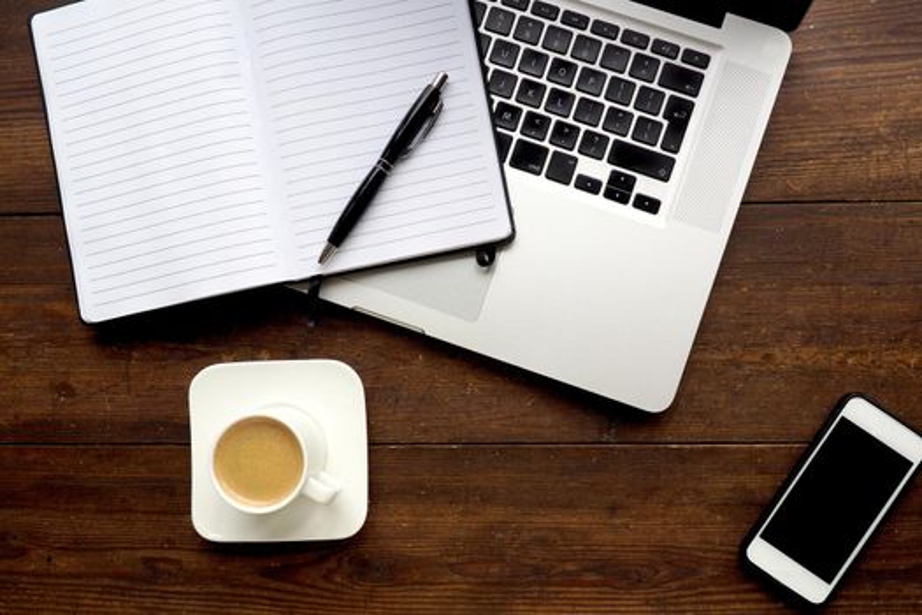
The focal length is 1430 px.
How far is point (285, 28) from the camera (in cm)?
90.6
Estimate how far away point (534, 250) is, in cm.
89.5
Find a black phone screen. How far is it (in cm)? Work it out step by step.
Position in the image: (836, 499)
Opposite edges: (794, 559), (877, 440)
Size in pixels = sqrt((877 - 794)^2 + (559 - 440)^2) = 145 px
Actual size: about 9.2 cm
Distance = focal length * actual size / size in pixels = 1430 * 9.2 / 145 = 90.7 cm
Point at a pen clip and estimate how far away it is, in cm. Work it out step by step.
Position in the image: (425, 129)
Opposite edges: (404, 157), (443, 104)
Size in pixels = sqrt((443 - 404)^2 + (157 - 104)^2) = 66 px
Actual size: about 4.1 cm
Distance = focal length * actual size / size in pixels = 1430 * 4.1 / 66 = 88.8 cm
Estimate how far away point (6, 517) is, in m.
0.941
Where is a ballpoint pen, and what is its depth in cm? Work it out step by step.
Position in the image: (388, 160)
Opposite edges: (318, 260), (446, 74)
Size in pixels = sqrt((446 - 318)^2 + (260 - 74)^2) = 226 px
Actual size: about 14.1 cm
Distance = focal length * actual size / size in pixels = 1430 * 14.1 / 226 = 89.2 cm
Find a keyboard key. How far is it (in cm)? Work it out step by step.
Position in the image: (641, 160)
Opposite edges: (610, 151), (671, 171)
Size in pixels = sqrt((671 - 610)^2 + (171 - 151)^2) = 64 px
Actual size: about 4.0 cm
Distance = focal length * actual size / size in pixels = 1430 * 4.0 / 64 = 89.4 cm
